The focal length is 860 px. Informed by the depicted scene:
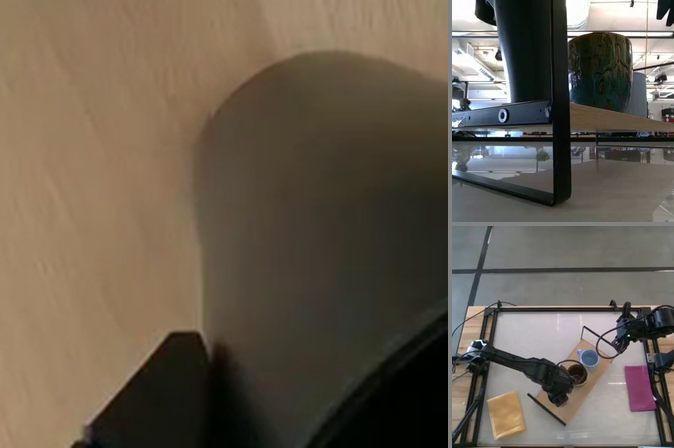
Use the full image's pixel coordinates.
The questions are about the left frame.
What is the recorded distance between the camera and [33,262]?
23.7 cm

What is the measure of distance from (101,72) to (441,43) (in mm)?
101

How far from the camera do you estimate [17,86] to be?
0.23 m

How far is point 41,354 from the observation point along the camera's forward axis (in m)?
0.24

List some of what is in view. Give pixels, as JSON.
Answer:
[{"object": "outer wall", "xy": [272, 304]}]

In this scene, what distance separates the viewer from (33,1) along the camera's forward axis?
22.2 centimetres

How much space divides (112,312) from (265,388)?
0.17 m

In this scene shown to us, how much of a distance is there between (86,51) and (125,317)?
0.08 meters

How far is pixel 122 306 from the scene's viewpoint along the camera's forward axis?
0.814 ft

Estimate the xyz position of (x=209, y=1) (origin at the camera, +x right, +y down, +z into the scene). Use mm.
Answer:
(-5, -61, 236)

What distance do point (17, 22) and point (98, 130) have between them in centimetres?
3.6

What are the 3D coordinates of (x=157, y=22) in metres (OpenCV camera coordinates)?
(-0.019, -0.055, 0.233)

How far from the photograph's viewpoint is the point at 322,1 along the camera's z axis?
24.5 centimetres

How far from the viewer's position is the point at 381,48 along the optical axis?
0.25 m

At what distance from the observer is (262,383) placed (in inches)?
3.33
